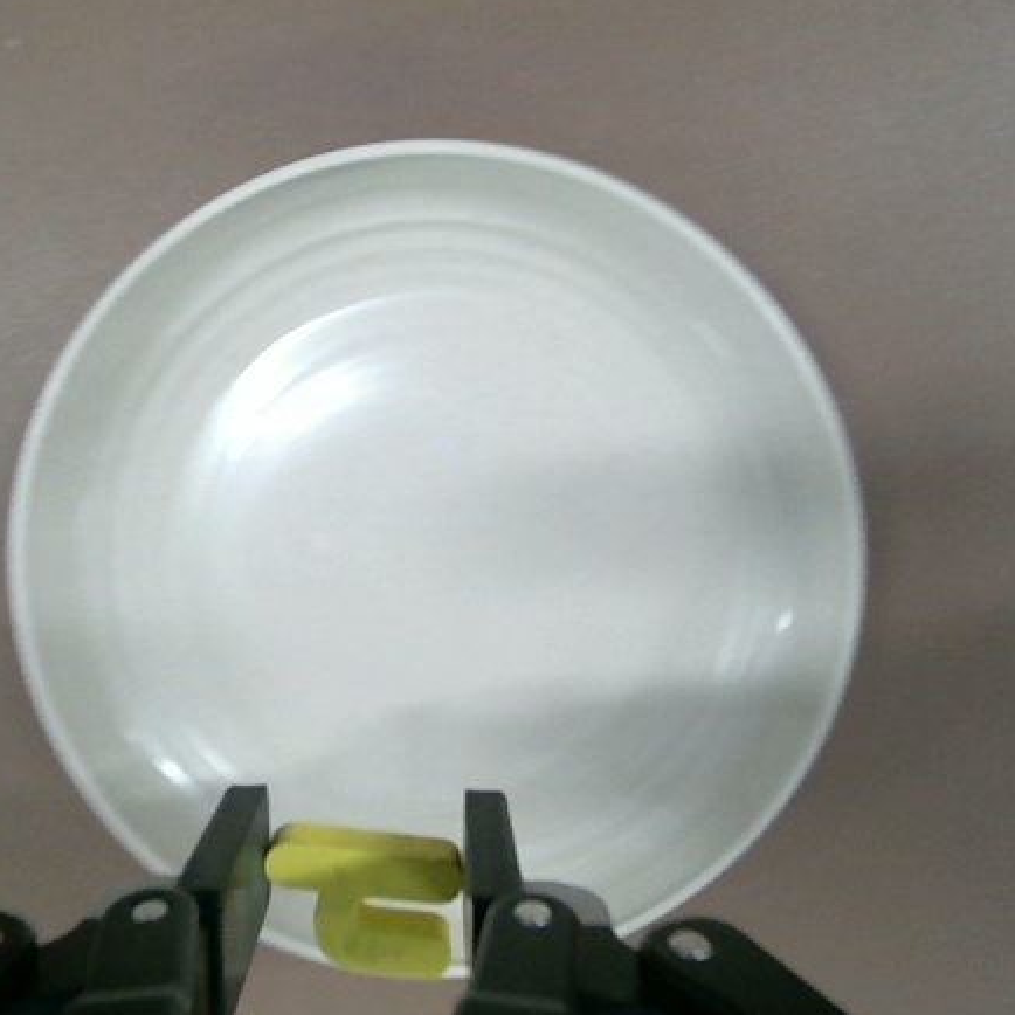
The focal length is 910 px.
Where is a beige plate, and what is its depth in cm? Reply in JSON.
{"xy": [436, 487], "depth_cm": 22.7}
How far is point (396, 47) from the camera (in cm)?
21.7
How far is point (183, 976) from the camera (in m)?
0.101
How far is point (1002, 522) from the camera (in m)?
0.224
